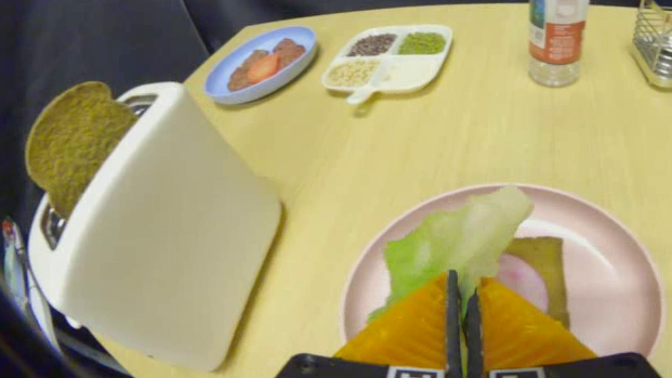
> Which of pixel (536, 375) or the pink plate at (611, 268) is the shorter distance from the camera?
Pretty sure it's pixel (536, 375).
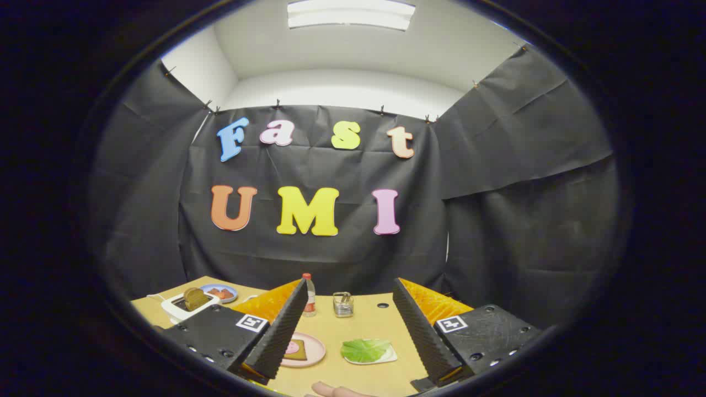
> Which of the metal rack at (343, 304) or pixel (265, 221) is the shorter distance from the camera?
Pretty sure it's the metal rack at (343, 304).
